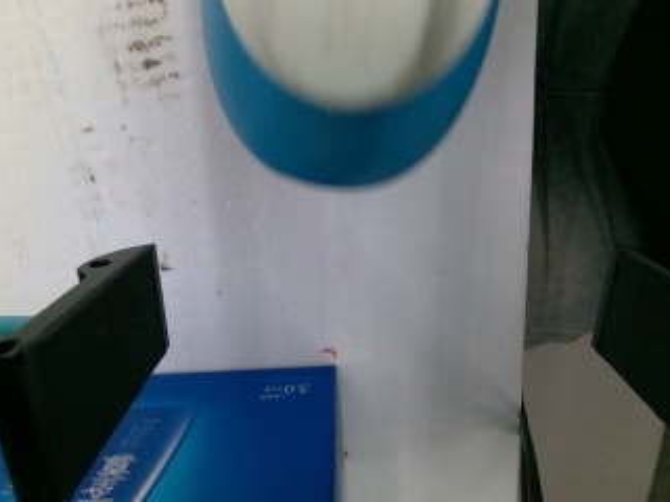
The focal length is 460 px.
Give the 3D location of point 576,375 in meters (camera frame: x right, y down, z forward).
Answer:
(0.579, 0.298, 1.076)

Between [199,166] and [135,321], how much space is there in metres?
0.233

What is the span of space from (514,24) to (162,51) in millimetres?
218

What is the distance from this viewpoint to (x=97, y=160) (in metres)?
0.303

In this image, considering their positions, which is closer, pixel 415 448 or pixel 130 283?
pixel 130 283

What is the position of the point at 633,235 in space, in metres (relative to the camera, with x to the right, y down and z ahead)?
(0.254, -0.013, 0.382)

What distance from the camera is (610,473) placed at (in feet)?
3.851

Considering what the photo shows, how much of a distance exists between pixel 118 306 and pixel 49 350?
0.018 m

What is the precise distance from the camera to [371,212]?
1.023ft

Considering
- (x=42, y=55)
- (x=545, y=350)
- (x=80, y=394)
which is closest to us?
(x=80, y=394)

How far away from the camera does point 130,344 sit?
85 mm

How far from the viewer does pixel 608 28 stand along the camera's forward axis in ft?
1.143

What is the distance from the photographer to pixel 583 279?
39.6 cm

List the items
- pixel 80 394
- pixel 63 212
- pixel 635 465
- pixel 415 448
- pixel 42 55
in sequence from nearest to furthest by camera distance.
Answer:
pixel 80 394
pixel 42 55
pixel 63 212
pixel 415 448
pixel 635 465

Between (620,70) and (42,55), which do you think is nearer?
(42,55)

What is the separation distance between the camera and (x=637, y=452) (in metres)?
1.153

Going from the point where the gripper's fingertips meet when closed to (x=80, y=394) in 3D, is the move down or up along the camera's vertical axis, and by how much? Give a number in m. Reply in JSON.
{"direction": "down", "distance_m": 0.020}

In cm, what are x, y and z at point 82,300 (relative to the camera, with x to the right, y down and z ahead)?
(-4.0, 0.8, 7.2)

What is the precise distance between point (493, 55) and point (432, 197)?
0.314ft

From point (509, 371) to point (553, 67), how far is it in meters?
0.259

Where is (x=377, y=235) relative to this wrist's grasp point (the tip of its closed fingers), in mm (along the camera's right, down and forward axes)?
(19, -13, 205)

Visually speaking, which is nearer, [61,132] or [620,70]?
[61,132]

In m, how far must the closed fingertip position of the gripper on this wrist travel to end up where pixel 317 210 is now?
0.204

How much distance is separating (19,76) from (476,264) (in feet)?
1.067

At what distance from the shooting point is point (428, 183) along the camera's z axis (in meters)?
0.305

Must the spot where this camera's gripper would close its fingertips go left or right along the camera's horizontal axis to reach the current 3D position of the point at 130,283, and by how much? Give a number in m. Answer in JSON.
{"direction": "left", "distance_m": 0.049}

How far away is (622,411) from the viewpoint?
1.113 metres
